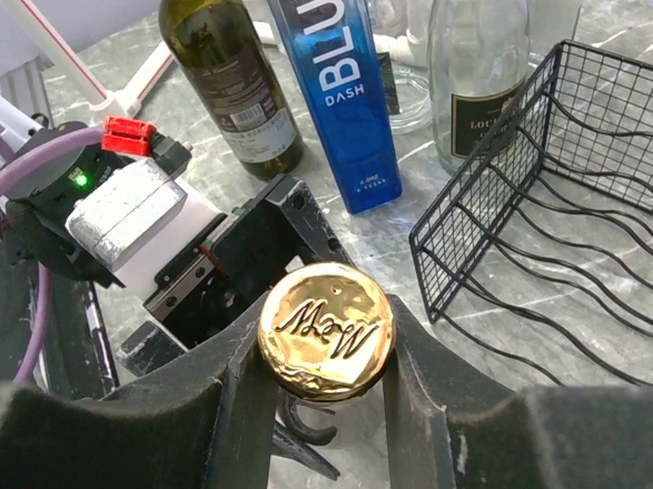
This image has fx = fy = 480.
Input: What's the actual width across the gold cap? Give it in centimetres. A rough figure will do.
Output: approx. 3cm
Input: Let me know the depth of the gold cap. Give it in centimetres. A rough figure will do.
Output: approx. 10cm
